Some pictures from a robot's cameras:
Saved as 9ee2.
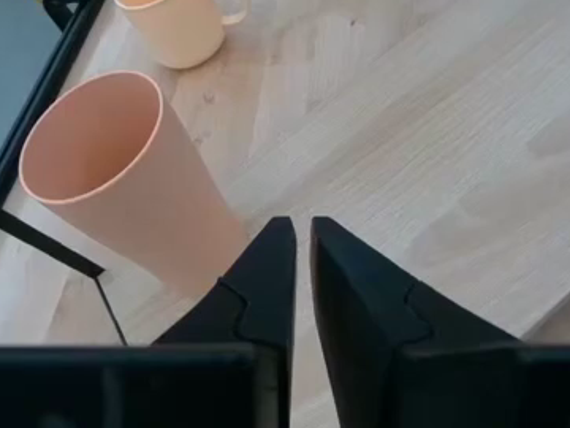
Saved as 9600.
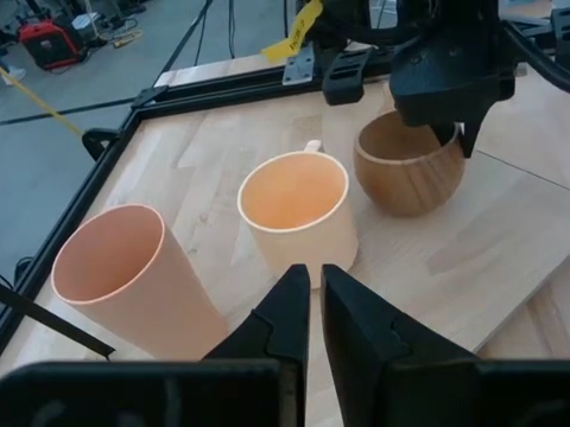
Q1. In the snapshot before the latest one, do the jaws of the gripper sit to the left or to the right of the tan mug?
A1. Right.

